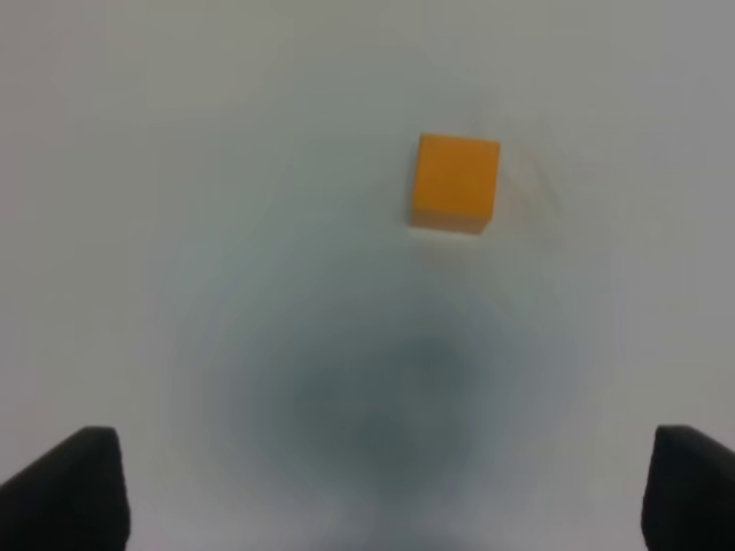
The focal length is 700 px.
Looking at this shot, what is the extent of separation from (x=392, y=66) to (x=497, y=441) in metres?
0.217

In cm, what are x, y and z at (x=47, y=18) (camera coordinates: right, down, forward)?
(-19.1, -15.2, 42.2)

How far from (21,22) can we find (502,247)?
315 mm

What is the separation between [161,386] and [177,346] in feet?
0.074

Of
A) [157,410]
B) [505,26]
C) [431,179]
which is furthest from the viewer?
[505,26]

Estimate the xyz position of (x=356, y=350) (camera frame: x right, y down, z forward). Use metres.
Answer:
(-0.005, 0.042, 0.372)

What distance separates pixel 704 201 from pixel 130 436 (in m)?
0.330

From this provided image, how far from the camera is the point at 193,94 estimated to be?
0.406 meters

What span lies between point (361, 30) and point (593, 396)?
242 millimetres

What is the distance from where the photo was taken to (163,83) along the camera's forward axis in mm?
409

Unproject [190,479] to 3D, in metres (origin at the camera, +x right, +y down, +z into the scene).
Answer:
(-0.092, 0.108, 0.367)

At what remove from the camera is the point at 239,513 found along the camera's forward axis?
36.2 cm

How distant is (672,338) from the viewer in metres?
0.363

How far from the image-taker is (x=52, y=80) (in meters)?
0.413

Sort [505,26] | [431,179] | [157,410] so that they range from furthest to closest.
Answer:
[505,26] > [157,410] > [431,179]

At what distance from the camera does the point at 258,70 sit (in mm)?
408

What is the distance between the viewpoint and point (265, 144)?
398 mm

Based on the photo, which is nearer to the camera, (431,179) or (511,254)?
(431,179)

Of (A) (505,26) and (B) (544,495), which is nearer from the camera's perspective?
(B) (544,495)

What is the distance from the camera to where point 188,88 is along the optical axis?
1.336ft

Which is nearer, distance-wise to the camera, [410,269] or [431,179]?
[431,179]

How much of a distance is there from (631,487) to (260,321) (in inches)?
8.16

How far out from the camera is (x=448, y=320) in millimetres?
372
